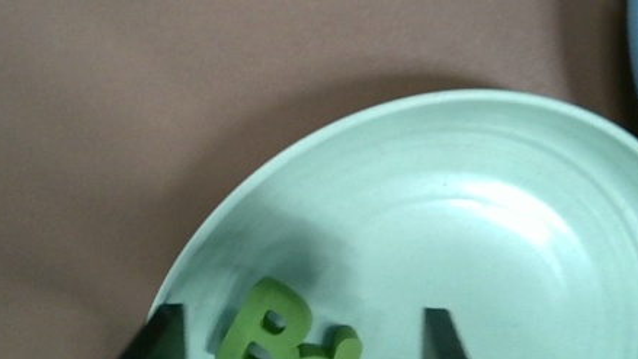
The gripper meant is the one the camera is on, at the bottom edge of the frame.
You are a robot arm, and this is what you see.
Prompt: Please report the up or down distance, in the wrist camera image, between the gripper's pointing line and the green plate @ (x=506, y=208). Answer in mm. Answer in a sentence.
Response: The TCP, moving up or down in the tool frame to center on the green plate, needs to go 35 millimetres up.

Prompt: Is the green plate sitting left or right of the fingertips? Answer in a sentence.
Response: Relative to the gripper, the green plate is on the right.

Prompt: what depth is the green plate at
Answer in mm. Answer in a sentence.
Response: The green plate appears at a camera distance of 190 millimetres.

